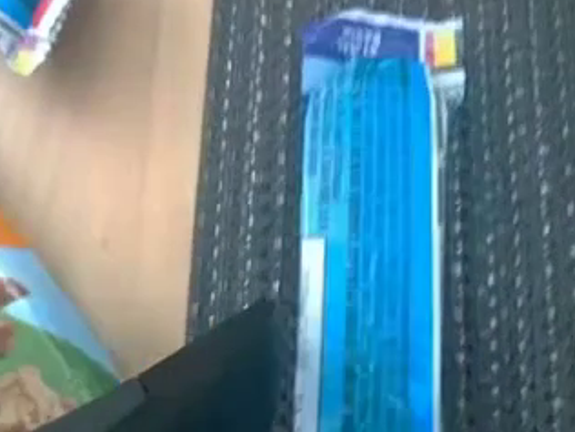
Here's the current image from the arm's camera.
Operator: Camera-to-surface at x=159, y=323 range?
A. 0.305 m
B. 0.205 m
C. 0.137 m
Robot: C. 0.137 m
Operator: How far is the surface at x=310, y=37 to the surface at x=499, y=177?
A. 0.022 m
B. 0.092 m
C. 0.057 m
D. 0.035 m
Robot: C. 0.057 m
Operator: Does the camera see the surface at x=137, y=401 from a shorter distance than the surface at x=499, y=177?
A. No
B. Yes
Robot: B. Yes
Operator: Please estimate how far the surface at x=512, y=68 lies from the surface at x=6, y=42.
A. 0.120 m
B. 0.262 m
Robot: A. 0.120 m
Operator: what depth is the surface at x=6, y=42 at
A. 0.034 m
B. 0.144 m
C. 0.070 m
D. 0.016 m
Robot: B. 0.144 m
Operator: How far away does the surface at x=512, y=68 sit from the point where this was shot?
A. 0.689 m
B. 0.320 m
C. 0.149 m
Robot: C. 0.149 m
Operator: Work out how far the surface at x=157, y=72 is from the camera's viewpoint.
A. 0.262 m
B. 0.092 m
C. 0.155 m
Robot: C. 0.155 m
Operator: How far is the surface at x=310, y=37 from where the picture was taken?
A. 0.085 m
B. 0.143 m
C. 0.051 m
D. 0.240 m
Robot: B. 0.143 m
